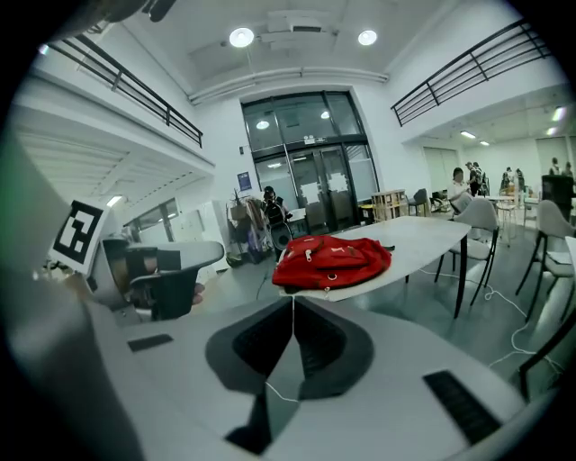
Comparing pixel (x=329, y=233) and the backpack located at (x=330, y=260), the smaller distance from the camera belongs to the backpack located at (x=330, y=260).
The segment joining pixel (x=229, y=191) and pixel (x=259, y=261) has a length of 1.9 metres.
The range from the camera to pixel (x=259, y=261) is 3.0 metres.
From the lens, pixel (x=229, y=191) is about 3.2 metres away.
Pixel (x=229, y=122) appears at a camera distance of 2.9 metres.
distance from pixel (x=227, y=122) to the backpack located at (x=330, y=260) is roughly 4.3 metres
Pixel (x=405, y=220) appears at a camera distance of 0.9 metres.
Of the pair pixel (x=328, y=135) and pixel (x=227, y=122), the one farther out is pixel (x=328, y=135).
